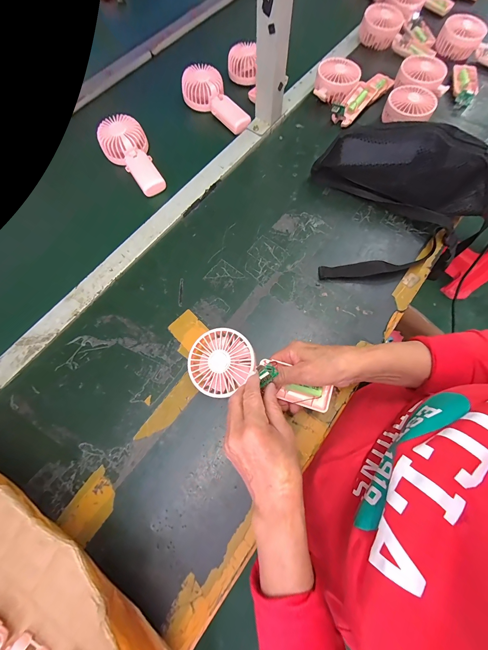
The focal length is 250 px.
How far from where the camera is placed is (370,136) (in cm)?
39.4

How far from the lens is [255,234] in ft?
1.445

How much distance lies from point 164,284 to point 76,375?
18.8 centimetres

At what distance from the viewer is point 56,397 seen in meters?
0.355

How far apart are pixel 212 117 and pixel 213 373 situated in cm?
54.7

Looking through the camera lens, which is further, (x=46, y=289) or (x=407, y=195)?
(x=46, y=289)

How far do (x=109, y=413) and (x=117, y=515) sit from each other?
0.122 m

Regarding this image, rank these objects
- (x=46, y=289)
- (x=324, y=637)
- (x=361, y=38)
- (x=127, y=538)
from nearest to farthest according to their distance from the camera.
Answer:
1. (x=324, y=637)
2. (x=127, y=538)
3. (x=46, y=289)
4. (x=361, y=38)

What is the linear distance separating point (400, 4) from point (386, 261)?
633 millimetres

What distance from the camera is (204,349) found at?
12.95 inches

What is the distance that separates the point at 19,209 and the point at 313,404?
23.49 inches

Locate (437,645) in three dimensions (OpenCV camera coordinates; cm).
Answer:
(11.3, 18.8, 14.7)

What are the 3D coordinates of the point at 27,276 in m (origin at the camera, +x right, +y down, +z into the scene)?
(-0.392, -0.088, 0.453)

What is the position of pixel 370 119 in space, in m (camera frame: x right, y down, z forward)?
(0.260, -0.425, 0.515)

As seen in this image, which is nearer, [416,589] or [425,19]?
[416,589]

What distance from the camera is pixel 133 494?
31.6 cm

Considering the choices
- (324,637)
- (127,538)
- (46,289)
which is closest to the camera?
(324,637)

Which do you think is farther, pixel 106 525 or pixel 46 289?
pixel 46 289

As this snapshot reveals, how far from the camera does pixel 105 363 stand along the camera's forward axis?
1.222 ft

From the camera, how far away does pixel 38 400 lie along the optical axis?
354 mm

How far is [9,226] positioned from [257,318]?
47.3 centimetres

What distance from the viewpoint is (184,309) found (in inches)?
15.69

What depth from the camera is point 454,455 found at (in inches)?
7.41
